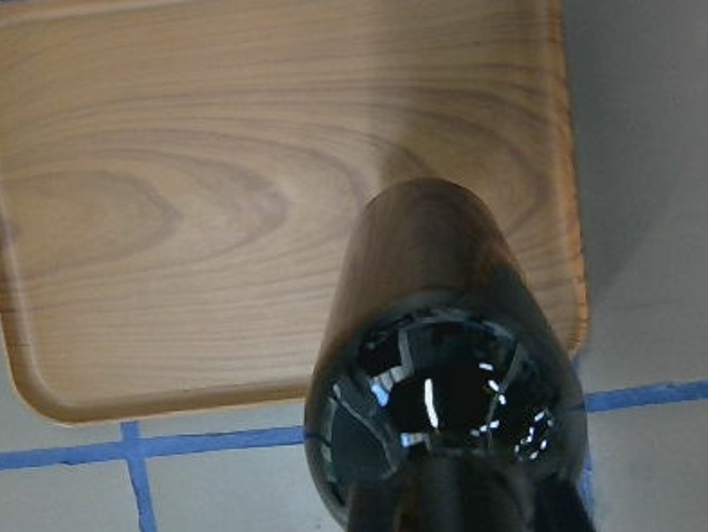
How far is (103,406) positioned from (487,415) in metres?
0.322

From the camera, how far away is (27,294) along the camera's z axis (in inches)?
18.05

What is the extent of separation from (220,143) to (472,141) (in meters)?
0.130

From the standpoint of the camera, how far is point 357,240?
12.82 inches

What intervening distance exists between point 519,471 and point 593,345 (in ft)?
0.878

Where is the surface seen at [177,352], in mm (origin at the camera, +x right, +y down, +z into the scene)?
(-95, 46, 458)

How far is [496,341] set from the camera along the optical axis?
0.205 meters

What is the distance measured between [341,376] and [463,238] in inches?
3.38

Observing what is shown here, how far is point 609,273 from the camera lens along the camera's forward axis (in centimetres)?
43.1

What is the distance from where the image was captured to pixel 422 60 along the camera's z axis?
0.414 m

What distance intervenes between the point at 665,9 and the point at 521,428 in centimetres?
28.8

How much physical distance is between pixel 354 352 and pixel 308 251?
0.756 feet

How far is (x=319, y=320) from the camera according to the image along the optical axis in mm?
447

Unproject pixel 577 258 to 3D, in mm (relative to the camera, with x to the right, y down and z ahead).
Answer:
(115, -4, 425)

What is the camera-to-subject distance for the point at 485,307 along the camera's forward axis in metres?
0.212

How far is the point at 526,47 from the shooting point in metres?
0.408

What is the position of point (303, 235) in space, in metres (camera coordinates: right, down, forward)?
(-0.026, -0.016, 0.438)

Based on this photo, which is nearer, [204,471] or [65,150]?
[65,150]

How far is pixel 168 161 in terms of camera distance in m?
0.437

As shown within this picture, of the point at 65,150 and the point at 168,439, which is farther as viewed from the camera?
the point at 168,439

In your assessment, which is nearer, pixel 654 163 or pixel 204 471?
pixel 654 163
